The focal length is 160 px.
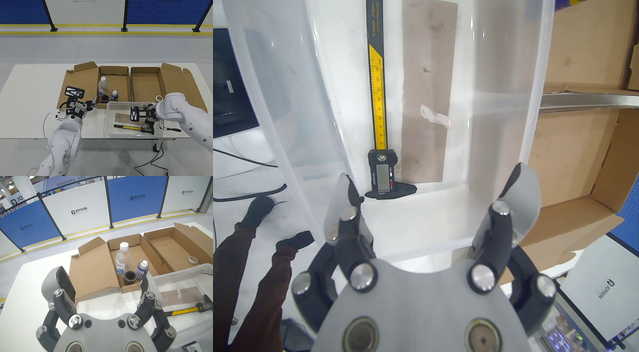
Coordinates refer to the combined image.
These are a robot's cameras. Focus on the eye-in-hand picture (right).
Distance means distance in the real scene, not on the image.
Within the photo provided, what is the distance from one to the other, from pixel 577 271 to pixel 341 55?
3471mm

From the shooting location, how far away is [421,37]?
165 millimetres

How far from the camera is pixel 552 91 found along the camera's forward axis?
0.221 meters

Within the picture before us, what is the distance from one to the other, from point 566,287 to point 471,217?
3563mm

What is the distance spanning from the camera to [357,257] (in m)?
0.067

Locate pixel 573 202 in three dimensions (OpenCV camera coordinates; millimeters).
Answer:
(327, 73, 335)

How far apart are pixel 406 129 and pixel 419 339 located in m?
0.190

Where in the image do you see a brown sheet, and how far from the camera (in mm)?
[428,83], 186 mm

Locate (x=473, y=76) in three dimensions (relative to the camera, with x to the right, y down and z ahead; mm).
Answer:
(59, -113, 192)

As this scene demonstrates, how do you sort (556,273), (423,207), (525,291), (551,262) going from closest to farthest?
(525,291), (423,207), (551,262), (556,273)

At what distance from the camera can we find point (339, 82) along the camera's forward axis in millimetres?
167

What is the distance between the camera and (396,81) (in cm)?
17.8

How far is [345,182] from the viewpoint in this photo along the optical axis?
0.102m

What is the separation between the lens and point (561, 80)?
0.716ft

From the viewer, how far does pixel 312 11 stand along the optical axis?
0.450 ft

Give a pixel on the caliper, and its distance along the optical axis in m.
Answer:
[377, 99], 0.175 m

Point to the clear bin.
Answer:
[534, 99]

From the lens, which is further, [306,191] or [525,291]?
[306,191]

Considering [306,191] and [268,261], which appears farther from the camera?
[268,261]

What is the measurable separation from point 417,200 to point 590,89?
32.8 cm
